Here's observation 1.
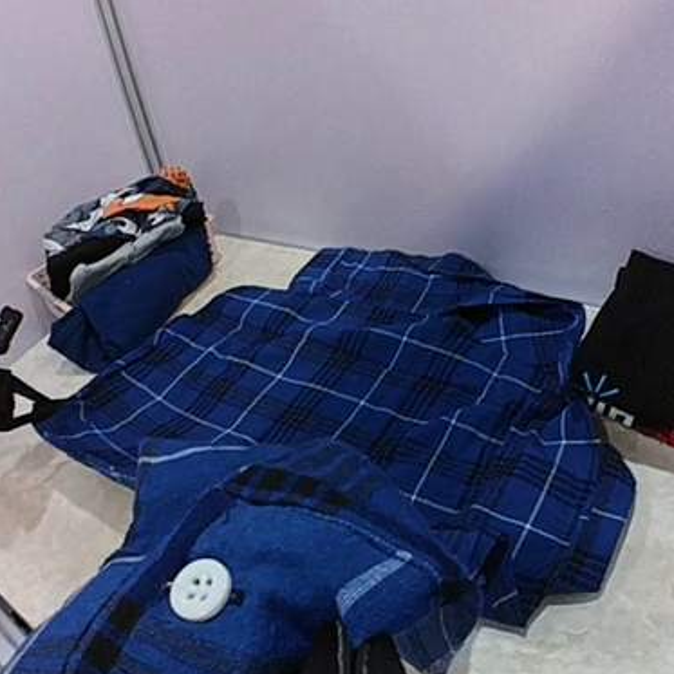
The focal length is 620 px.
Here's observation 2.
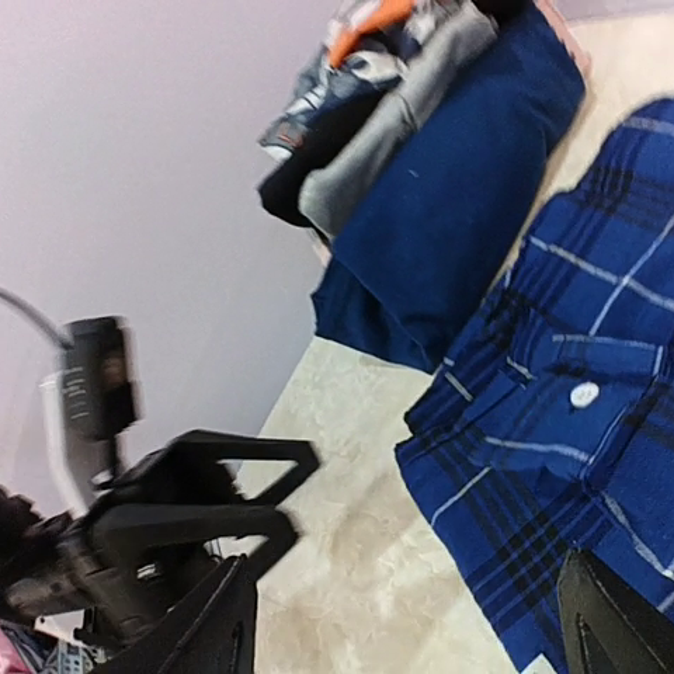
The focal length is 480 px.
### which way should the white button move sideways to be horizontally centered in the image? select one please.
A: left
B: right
A

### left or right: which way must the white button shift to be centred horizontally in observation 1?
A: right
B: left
A

